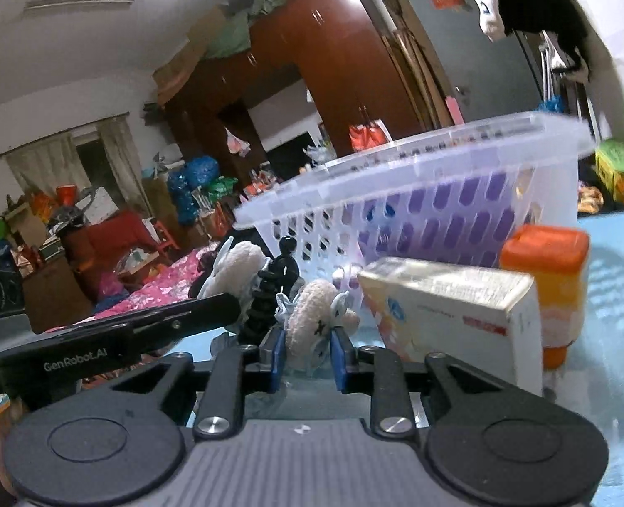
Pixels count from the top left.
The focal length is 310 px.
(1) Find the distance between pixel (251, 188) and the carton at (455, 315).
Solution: Around 3.30m.
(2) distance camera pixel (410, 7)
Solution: The depth is 1.95m.
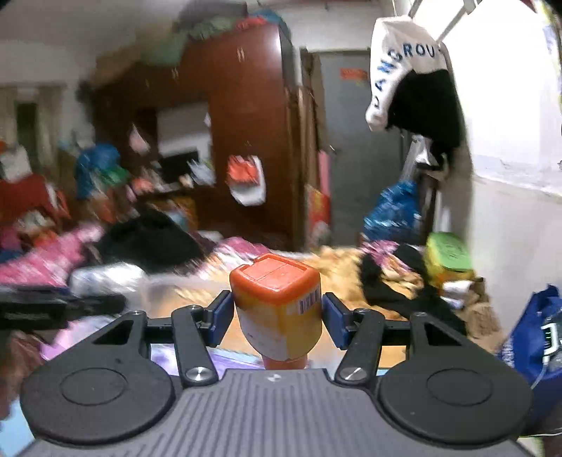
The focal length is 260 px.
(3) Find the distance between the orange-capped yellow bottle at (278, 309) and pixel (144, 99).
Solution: Around 3.24m.
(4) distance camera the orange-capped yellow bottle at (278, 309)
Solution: The depth is 0.12m.
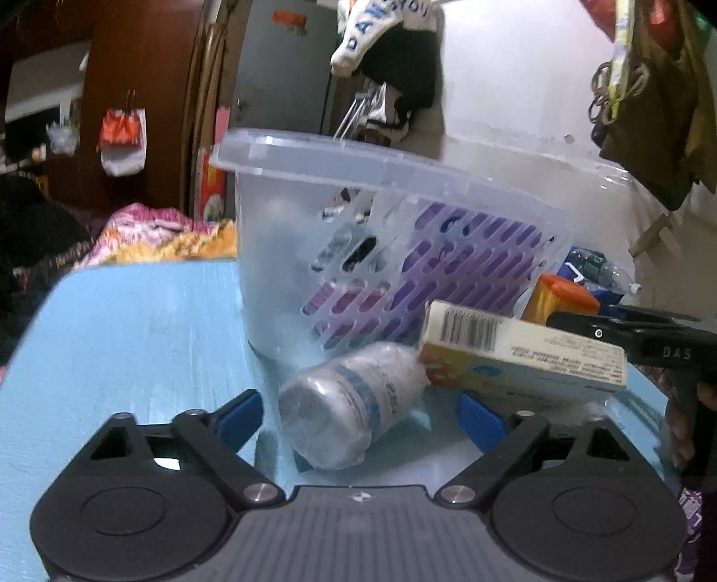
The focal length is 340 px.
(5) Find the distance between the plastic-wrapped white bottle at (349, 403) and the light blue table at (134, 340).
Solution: Around 0.16m.
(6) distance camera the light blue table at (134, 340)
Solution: The depth is 0.19m.
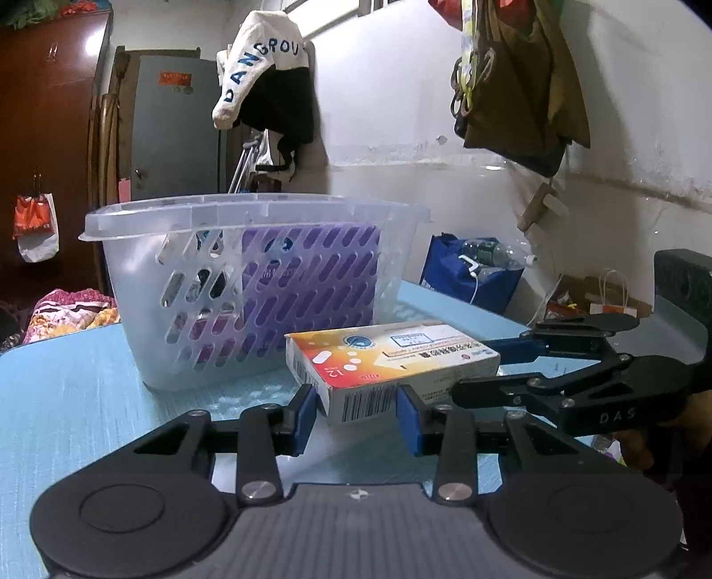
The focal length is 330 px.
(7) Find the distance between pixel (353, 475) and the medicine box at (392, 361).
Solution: Around 0.07m.
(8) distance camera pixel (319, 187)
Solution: The depth is 1.37m.
